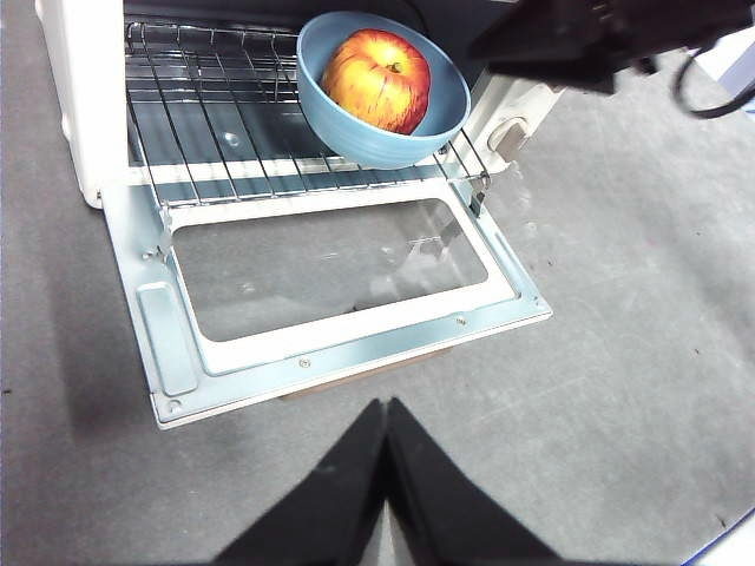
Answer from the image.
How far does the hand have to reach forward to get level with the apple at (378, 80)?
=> Approx. 9.9 inches.
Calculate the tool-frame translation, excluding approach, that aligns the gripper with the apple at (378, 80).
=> 0.2 inches to the left, 2.9 inches up.
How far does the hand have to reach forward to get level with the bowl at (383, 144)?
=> Approx. 9.0 inches.
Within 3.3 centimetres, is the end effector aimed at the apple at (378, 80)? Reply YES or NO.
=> NO.
